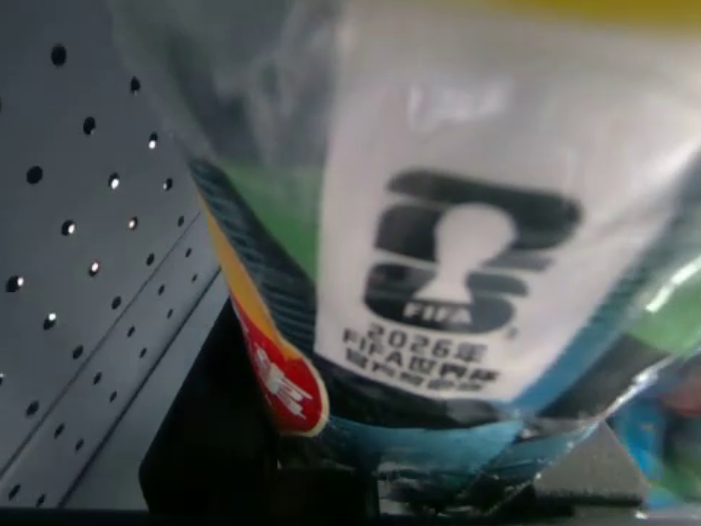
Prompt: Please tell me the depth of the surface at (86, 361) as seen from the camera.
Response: approx. 183 millimetres

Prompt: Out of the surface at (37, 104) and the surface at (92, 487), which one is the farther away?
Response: the surface at (92, 487)

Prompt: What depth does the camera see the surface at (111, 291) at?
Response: approx. 186 millimetres

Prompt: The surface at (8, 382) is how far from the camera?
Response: approx. 144 millimetres

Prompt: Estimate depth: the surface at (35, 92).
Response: approx. 124 millimetres

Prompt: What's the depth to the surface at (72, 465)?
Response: approx. 193 millimetres

